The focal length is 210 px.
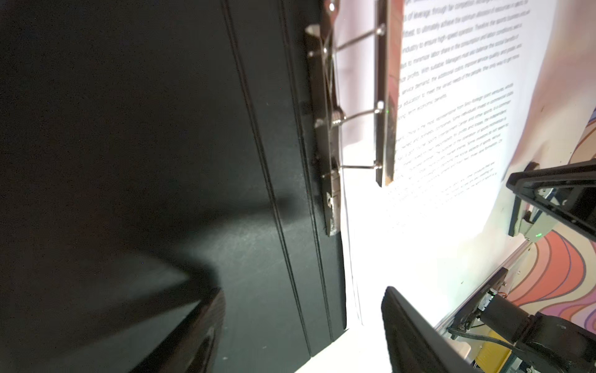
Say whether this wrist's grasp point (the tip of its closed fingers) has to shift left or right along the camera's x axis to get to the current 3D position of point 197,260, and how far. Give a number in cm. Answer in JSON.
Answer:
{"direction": "left", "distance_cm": 4.2}

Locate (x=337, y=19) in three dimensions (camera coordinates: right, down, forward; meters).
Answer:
(0.015, -0.061, 0.083)

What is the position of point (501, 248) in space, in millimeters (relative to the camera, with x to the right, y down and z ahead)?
(392, 116, 402)

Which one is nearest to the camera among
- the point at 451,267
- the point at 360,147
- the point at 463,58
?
the point at 360,147

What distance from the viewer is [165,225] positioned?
0.254 ft

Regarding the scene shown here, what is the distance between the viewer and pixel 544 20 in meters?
0.18

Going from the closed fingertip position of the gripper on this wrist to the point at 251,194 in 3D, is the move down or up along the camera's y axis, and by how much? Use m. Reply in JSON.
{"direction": "up", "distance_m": 0.047}

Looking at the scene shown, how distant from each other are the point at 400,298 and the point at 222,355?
0.10 meters

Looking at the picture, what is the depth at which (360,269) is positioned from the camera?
15.7 centimetres

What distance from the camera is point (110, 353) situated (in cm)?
8.3

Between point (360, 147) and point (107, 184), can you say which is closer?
point (107, 184)

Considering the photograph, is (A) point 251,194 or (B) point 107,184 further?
(A) point 251,194

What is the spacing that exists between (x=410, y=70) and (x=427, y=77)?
1.7 cm

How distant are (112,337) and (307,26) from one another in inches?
5.31

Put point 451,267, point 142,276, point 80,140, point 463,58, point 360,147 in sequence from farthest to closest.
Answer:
1. point 451,267
2. point 463,58
3. point 360,147
4. point 142,276
5. point 80,140

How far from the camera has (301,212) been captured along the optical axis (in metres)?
0.11

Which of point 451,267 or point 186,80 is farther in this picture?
point 451,267

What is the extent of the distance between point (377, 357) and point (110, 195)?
308mm

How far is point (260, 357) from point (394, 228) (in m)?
0.12

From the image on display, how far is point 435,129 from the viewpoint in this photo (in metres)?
0.15

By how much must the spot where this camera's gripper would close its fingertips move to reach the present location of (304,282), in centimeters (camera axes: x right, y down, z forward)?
(0.4, 0.6, 3.5)

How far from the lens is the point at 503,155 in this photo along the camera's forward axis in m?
0.24

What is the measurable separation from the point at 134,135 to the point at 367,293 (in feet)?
0.61

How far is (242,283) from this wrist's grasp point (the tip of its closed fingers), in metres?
0.03

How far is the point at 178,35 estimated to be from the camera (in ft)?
0.20

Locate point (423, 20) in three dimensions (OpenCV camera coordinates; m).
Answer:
(0.064, -0.079, 0.107)

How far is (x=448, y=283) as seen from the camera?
0.30 meters
